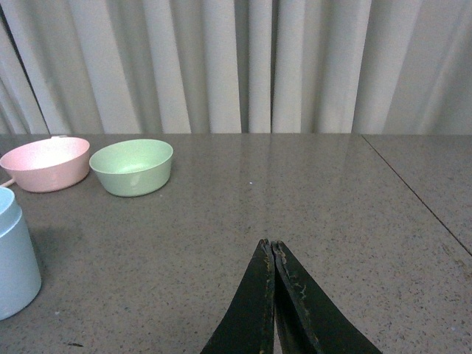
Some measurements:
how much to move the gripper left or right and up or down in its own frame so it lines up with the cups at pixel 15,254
0.188 m to the left, then 0.101 m down

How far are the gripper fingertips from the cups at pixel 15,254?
0.236 m

